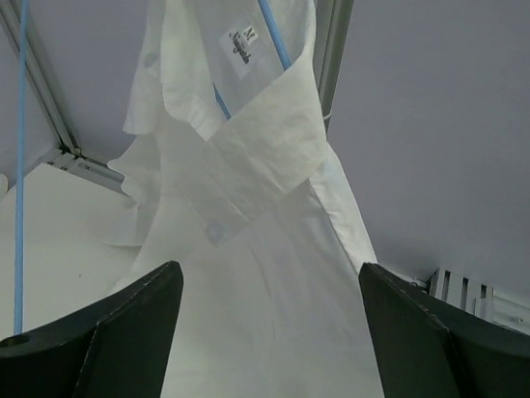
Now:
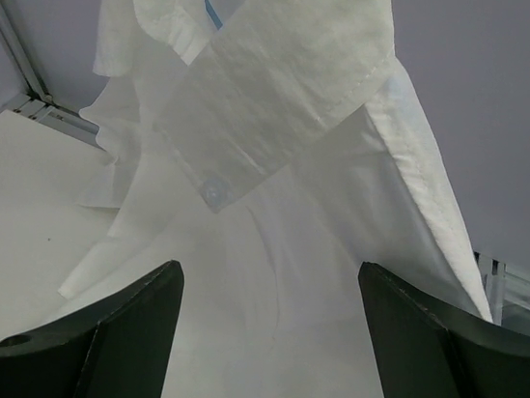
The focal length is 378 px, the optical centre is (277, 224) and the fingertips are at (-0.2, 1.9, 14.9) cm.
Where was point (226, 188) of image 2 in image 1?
[223, 229]
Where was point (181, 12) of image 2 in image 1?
[197, 99]
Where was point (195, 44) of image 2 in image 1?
[206, 122]
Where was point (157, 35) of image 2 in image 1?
[179, 116]
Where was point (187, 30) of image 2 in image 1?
[201, 112]
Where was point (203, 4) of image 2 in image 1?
[213, 93]
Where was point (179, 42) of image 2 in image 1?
[194, 120]
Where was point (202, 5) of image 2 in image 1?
[212, 94]
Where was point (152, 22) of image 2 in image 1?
[175, 107]
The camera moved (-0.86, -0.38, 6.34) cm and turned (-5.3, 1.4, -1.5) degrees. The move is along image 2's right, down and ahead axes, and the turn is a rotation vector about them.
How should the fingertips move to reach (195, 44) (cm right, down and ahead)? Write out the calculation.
In image 1: (206, 122)
Lens distortion: small
With the camera's turn undone = (206, 122) rotated by (5.3, -1.4, 1.5) degrees = (197, 81)
Shift in y = 81 − 44 = 37 px
Pixels from centre = 81 − 224 = -143 px
Depth = (focal length × move down − pixels from centre × move ahead) / shift = (378 × (-0.38) − (-143) × 6.34) / 37 = (-143.64 − (-906.62)) / 37 = 762.98 / 37 = 20.6 cm
Right of the camera = (x − centre x) × depth / focal length = (195 − 277) × 20.6 / 378 = -4.5 cm
Down from the camera = (y − centre y) × depth / focal length = (44 − 224) × 20.6 / 378 = -9.8 cm
From the fingertips = (right, down, depth) − fingertips = (-4.5, -9.8, 20.6) − (-0.2, 1.9, 14.9) = (-4.3, -11.7, 5.7) cm
Is that point where the fingertips would close? no
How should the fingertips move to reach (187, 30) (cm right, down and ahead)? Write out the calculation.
In image 1: (201, 112)
Lens distortion: small
With the camera's turn undone = (201, 112) rotated by (5.3, -1.4, 1.5) degrees = (192, 70)
Shift in y = 70 − 30 = 40 px
Pixels from centre = 70 − 224 = -154 px
Depth = (focal length × move down − pixels from centre × move ahead) / shift = (378 × (-0.38) − (-154) × 6.34) / 40 = (-143.64 − (-976.36)) / 40 = 832.72 / 40 = 20.8 cm
Right of the camera = (x − centre x) × depth / focal length = (187 − 277) × 20.8 / 378 = -5.0 cm
Down from the camera = (y − centre y) × depth / focal length = (30 − 224) × 20.8 / 378 = -10.7 cm
From the fingertips = (right, down, depth) − fingertips = (-5.0, -10.7, 20.8) − (-0.2, 1.9, 14.9) = (-4.8, -12.6, 5.9) cm
Is that point where the fingertips would close? no
